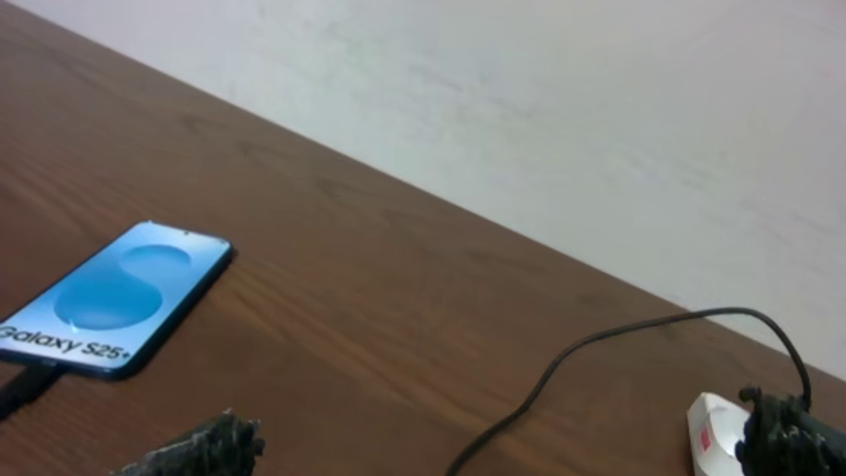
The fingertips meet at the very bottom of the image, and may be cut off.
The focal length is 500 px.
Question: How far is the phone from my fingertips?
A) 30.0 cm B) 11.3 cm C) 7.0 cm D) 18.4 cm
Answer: A)

